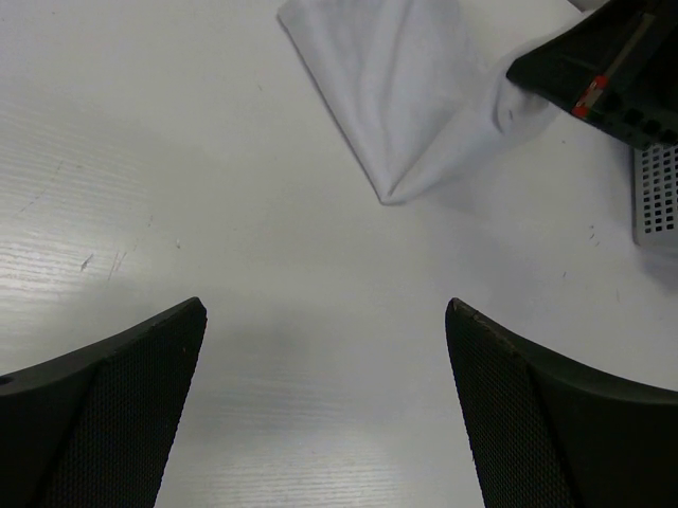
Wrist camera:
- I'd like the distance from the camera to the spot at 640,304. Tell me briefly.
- Depth: 55.2 centimeters.
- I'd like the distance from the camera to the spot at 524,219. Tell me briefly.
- Depth: 43.6 centimeters.
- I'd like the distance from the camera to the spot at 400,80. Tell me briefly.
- Depth: 36.1 centimeters.
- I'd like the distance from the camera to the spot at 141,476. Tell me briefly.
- Depth: 10.1 centimeters.
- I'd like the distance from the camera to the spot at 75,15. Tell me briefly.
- Depth: 23.6 centimeters.
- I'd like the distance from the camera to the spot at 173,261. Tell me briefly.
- Depth: 25.2 centimeters.
